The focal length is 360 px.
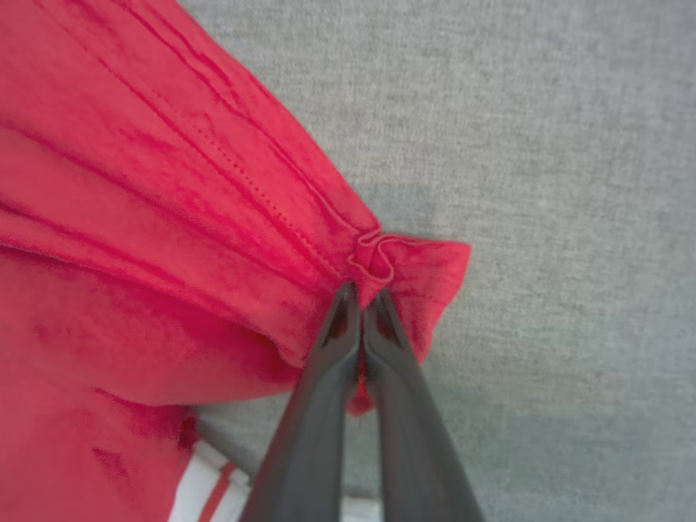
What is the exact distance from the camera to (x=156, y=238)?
0.100m

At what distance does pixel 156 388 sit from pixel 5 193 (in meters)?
0.072

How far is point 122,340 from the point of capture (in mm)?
103

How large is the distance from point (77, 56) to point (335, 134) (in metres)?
0.076

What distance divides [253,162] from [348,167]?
2.6 cm

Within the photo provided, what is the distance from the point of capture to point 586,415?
0.105 meters

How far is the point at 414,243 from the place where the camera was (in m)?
0.099

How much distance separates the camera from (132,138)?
0.098 metres

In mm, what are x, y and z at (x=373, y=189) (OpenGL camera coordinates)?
(7, 20, -100)

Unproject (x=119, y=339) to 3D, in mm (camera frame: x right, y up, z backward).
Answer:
(-67, -23, -103)

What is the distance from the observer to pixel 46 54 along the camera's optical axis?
0.315ft

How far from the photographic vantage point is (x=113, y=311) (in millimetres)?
104

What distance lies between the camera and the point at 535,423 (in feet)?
0.346

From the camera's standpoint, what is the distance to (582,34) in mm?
95

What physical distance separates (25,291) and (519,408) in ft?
0.499

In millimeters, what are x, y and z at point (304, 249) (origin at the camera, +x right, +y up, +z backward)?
(-12, 3, -98)

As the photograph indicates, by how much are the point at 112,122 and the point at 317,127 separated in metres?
0.058

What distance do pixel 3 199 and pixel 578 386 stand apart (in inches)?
7.00
